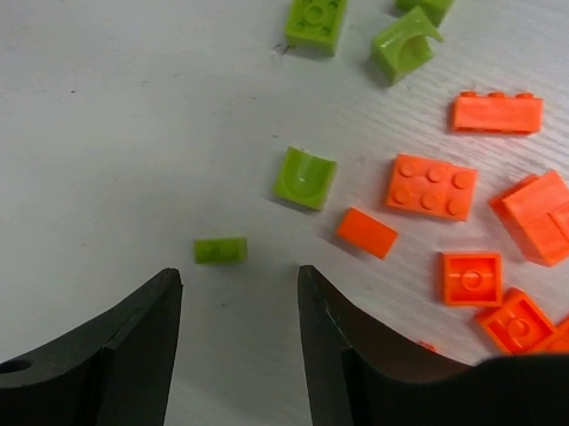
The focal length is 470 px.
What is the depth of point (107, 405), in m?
0.079
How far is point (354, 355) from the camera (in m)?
0.078
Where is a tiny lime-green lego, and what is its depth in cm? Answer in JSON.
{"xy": [220, 250], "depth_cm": 15.3}
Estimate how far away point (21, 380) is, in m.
0.062
